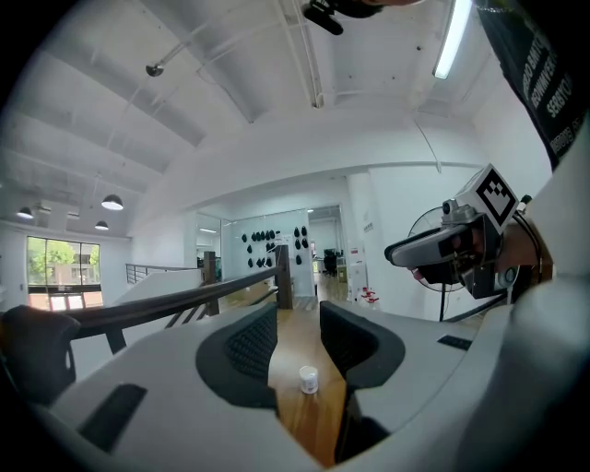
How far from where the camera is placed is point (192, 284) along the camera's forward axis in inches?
72.26

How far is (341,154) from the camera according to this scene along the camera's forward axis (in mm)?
1592

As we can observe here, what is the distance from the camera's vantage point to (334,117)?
1.68 meters

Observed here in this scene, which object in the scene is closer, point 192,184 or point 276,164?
point 276,164

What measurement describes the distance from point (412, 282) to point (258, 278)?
163.0cm

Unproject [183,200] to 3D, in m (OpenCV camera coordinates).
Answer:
(-2.276, -0.708, 2.338)

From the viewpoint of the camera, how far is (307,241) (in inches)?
141.34

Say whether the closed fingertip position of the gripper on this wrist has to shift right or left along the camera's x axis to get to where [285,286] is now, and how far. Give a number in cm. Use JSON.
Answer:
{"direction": "left", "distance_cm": 14.4}

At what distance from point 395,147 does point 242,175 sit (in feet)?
7.18

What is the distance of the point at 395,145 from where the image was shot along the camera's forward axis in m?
1.42

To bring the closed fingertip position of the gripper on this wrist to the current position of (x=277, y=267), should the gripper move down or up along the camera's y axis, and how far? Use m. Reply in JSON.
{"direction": "down", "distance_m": 0.310}

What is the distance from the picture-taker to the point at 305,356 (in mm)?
464

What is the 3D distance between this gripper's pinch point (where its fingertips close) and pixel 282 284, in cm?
161.9

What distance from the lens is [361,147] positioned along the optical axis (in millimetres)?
1533

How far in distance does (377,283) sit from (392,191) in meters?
1.25

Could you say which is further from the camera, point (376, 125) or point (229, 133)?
point (229, 133)

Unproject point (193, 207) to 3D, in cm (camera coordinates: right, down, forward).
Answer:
(-199.8, -53.4, 232.0)

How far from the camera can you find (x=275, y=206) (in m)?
3.90

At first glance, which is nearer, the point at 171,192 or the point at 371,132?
the point at 371,132

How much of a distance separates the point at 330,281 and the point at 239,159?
15.059ft

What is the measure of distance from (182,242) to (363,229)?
367.4 centimetres

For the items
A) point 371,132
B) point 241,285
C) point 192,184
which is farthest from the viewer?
point 192,184

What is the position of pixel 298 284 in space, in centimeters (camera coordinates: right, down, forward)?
(4.8, 128.2, 352.6)

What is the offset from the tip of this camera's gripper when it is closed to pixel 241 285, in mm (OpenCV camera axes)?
(-373, 277, 748)

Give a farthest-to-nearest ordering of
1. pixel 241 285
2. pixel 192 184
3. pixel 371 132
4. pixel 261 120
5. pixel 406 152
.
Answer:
pixel 192 184 > pixel 261 120 > pixel 371 132 > pixel 406 152 > pixel 241 285

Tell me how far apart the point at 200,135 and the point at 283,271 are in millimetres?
3226

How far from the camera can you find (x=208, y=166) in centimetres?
222.4
